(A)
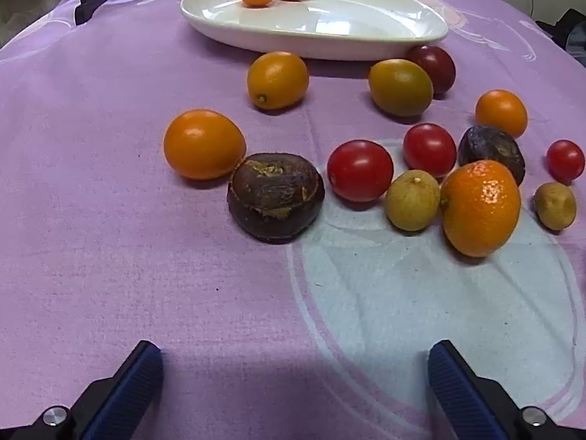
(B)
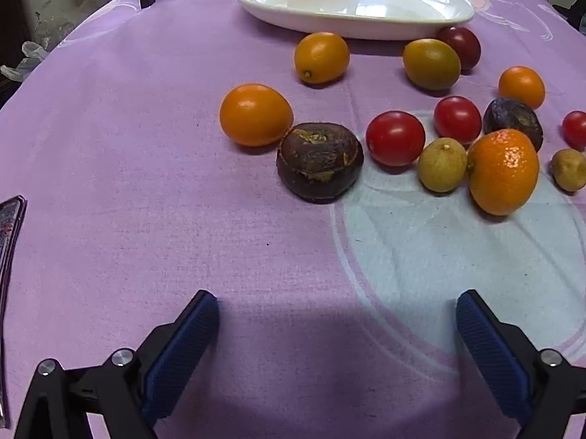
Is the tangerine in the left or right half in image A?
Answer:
right
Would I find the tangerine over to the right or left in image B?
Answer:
right
